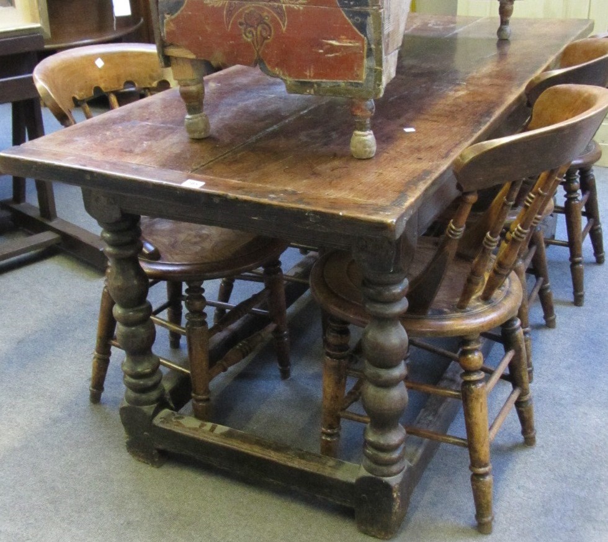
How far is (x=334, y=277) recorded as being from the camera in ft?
5.86

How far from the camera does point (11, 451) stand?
207 cm

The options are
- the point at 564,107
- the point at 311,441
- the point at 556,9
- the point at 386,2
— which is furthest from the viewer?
the point at 556,9

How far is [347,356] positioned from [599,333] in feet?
3.59

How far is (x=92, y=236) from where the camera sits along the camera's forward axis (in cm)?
312

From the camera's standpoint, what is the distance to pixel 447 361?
2385 millimetres

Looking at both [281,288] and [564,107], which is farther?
[281,288]

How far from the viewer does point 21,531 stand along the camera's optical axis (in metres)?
1.80

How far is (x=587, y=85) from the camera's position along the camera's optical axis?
1.65 m

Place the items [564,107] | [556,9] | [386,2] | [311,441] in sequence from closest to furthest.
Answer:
[386,2] < [564,107] < [311,441] < [556,9]

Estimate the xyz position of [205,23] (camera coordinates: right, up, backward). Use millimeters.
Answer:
(-195, 491, -1509)

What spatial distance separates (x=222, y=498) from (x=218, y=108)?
3.14 ft

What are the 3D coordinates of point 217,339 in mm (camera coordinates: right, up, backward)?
(-249, -196, -2184)

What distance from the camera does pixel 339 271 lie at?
1812mm

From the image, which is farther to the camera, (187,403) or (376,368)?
(187,403)

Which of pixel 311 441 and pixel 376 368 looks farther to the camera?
pixel 311 441

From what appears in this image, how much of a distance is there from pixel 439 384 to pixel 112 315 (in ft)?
3.02

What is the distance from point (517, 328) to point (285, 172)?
740 millimetres

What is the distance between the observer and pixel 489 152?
4.47 ft

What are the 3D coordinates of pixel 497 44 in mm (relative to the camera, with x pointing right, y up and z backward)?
(632, 740, -2480)

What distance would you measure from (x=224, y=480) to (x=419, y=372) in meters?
0.73

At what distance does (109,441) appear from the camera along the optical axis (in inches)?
82.1

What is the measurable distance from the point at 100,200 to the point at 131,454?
29.0 inches
